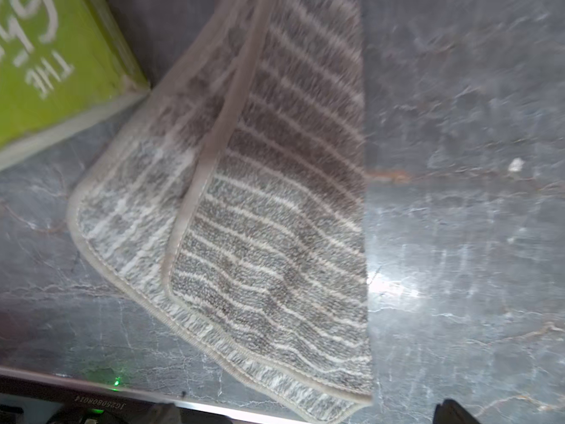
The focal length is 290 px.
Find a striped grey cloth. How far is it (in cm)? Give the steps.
Position in the image: (217, 204)
Edges: (68, 218), (363, 209)
Size in pixels = √((363 - 68)² + (218 - 209)²) = 295 px
Real size ≈ 16.8 cm
Depth = focal length · real size / size in pixels = 290 · 16.8 / 295 = 16.5 cm
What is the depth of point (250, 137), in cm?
15.0
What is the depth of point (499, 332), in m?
0.207
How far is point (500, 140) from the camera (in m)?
0.156
